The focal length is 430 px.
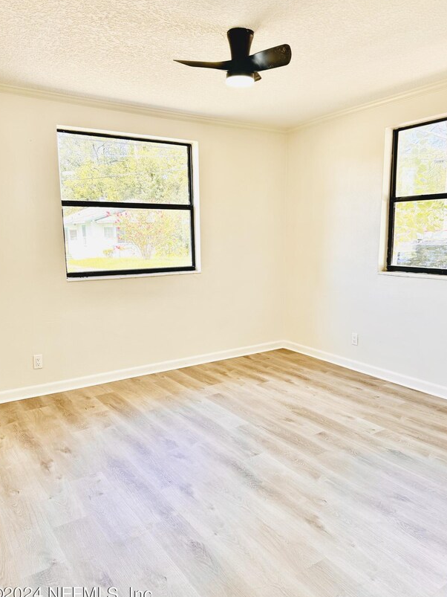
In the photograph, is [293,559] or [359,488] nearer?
[293,559]

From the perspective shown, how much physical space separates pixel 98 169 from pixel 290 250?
2.34 metres

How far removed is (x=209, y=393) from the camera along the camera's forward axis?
12.3 ft

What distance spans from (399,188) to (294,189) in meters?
1.35

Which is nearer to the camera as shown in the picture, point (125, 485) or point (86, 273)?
point (125, 485)

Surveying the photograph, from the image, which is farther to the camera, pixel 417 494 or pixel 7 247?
pixel 7 247

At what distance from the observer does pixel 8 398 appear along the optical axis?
3.60m

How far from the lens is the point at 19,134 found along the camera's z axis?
11.4ft

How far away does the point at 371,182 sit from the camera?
405cm

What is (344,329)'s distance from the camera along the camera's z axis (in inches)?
176

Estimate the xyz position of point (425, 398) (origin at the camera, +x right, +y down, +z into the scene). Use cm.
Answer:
(169, 84, 357)

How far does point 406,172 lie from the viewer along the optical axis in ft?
12.5

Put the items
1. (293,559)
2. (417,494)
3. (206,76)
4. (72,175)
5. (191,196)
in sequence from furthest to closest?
1. (191,196)
2. (72,175)
3. (206,76)
4. (417,494)
5. (293,559)

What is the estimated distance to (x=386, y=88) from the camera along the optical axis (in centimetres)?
355

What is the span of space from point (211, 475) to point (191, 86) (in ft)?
9.39

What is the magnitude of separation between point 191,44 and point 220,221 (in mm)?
2077

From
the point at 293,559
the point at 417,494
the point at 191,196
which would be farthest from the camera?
the point at 191,196

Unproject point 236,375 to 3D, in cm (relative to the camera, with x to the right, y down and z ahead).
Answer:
(13, 77, 423)

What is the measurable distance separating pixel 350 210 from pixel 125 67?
8.00 ft

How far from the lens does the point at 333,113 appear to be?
429 centimetres

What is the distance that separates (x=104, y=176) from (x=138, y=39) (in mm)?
1517

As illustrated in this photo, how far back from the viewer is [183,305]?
176 inches

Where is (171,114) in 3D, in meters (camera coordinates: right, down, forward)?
(-0.50, -1.77, 4.16)
